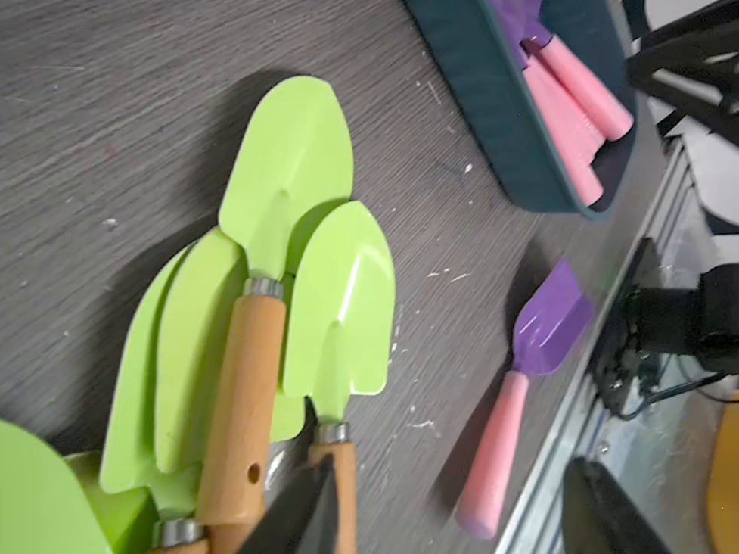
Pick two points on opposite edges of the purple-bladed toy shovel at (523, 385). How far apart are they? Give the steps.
Real size ≈ 19.6 cm
Edges: (462, 526), (573, 275)
Size in pixels = √((573 − 462)² + (526 − 275)²) = 274 px
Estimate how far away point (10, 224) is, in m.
0.170
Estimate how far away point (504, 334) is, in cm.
37.7
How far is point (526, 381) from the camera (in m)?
0.365
